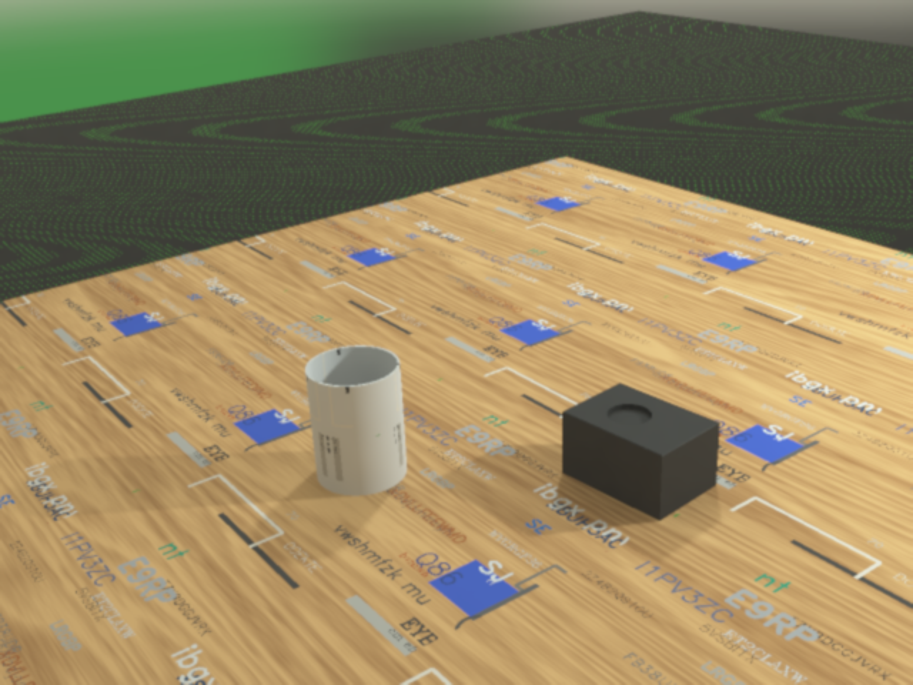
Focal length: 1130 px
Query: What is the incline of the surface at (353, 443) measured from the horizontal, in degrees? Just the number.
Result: 90
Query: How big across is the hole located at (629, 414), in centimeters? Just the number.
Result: 2.2
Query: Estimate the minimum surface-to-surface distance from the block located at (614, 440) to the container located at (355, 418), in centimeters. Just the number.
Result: 8.0
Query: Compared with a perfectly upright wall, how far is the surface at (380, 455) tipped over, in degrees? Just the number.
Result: 0
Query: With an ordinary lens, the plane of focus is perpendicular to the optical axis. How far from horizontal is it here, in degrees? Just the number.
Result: 65
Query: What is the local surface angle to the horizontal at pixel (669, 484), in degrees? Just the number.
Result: 90
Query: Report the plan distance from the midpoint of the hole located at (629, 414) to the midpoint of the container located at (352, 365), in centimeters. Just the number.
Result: 13.7
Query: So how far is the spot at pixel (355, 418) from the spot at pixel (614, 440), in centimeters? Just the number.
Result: 12.5
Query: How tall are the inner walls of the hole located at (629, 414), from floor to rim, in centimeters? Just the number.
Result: 0.3
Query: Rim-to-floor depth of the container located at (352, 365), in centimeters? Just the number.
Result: 5.9
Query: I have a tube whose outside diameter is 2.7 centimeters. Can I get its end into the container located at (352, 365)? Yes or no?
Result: Yes
